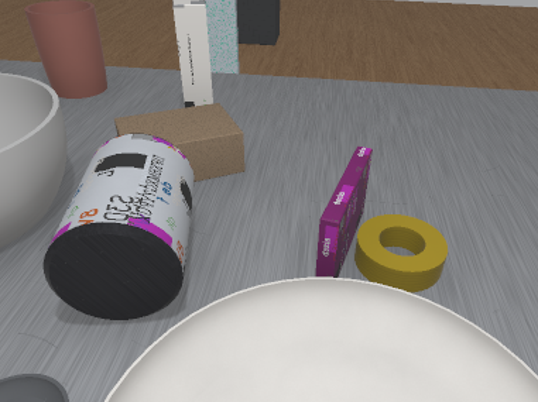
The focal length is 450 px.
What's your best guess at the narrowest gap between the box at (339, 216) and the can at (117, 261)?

79 mm

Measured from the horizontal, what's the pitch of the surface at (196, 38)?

90°

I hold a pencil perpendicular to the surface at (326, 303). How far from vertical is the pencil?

43°

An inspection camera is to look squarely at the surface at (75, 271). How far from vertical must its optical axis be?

90°

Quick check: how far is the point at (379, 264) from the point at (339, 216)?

52 mm

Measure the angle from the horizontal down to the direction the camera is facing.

35°

